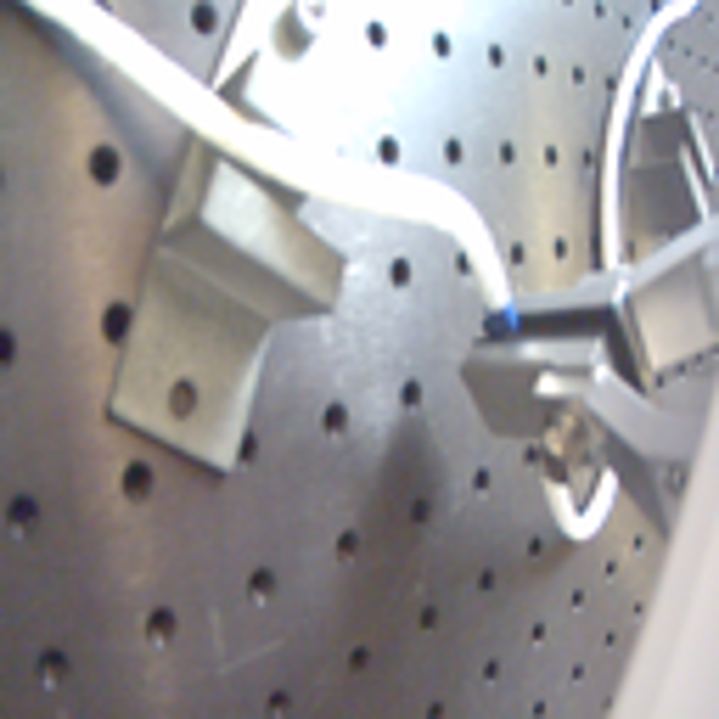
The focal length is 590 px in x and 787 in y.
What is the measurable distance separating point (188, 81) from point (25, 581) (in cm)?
7.7

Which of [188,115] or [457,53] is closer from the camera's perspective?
[188,115]

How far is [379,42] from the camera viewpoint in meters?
0.153

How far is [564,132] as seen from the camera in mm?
194

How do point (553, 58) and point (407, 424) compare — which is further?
point (553, 58)

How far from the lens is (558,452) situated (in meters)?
0.106

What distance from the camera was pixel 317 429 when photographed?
136 mm

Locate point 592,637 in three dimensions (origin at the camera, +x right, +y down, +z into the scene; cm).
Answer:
(8.9, 8.1, 21.1)

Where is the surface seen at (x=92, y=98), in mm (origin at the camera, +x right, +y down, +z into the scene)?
(-54, -40, 104)

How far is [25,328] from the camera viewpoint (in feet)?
0.321

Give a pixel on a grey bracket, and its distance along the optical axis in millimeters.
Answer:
[227,266], 106 millimeters

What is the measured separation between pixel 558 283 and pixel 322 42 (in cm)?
10.3

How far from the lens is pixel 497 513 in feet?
0.570

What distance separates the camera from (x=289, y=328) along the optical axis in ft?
0.432

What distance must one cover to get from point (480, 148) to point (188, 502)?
0.111 metres

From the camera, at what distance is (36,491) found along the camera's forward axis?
99 mm

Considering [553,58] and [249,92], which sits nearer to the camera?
[249,92]

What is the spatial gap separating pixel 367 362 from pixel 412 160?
4.3cm
